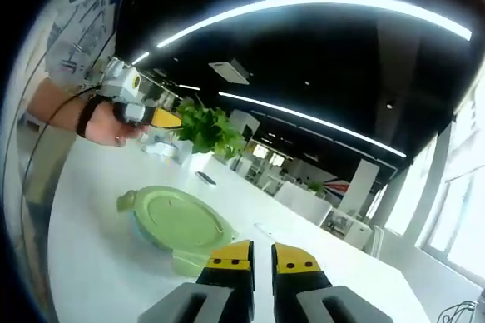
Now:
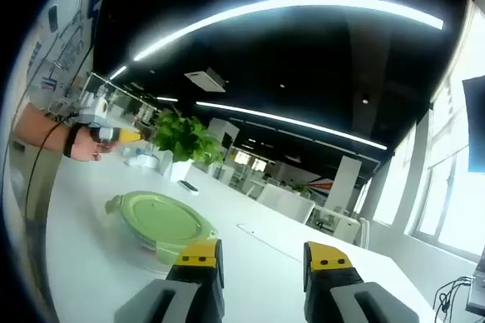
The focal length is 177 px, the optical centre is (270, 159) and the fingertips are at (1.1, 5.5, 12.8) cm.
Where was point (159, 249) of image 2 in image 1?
[174, 257]
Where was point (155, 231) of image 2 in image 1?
[170, 235]
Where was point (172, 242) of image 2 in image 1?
[189, 249]
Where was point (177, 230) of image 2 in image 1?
[195, 234]
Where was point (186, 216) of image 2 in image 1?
[206, 217]
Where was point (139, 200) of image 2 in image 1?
[155, 196]
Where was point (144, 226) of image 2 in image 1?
[159, 228]
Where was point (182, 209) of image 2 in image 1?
[202, 209]
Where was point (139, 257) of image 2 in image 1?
[153, 262]
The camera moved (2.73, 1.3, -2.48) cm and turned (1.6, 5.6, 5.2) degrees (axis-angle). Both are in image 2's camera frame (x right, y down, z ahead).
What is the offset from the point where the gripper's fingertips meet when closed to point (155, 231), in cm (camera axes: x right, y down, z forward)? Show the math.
Match in image 1: (170, 235)
Lens distortion: large, but it mostly cancels out here
Without the rotation = (170, 235) rotated by (-1.6, -5.6, -5.2) degrees = (153, 256)
Disparity in y = 256 - 231 = 25 px
Pixels from centre = 256 - 159 = 97 px
Depth = (focal length * move down - pixels from centre * move ahead) / disparity = (177 * 1.3 - 97 * (-2.48)) / 25 = (230.1 - (-240.56)) / 25 = 470.66 / 25 = 18.8 cm
Right of the camera ≈ -15.6 cm
Down from the camera ≈ 9.8 cm
Offset = (right, down, depth) - fingertips = (-15.6, 9.8, 18.8) - (1.1, 5.5, 12.8) = (-16.7, 4.3, 6.0) cm
Between the fingers? no
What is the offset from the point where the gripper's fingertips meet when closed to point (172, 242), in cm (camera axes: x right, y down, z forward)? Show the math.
Match in image 1: (189, 249)
Lens distortion: large, but it mostly cancels out here
Without the rotation = (189, 249) rotated by (-1.6, -5.6, -5.2) degrees = (175, 268)
Disparity in y = 268 - 242 = 26 px
Pixels from centre = 268 - 159 = 109 px
Depth = (focal length * move down - pixels from centre * move ahead) / disparity = (177 * 1.3 - 109 * (-2.48)) / 26 = (230.1 - (-270.32)) / 26 = 500.42 / 26 = 19.2 cm
Right of the camera ≈ -13.0 cm
Down from the camera ≈ 11.0 cm
Offset = (right, down, depth) - fingertips = (-13.0, 11.0, 19.2) - (1.1, 5.5, 12.8) = (-14.1, 5.5, 6.4) cm
Between the fingers? no
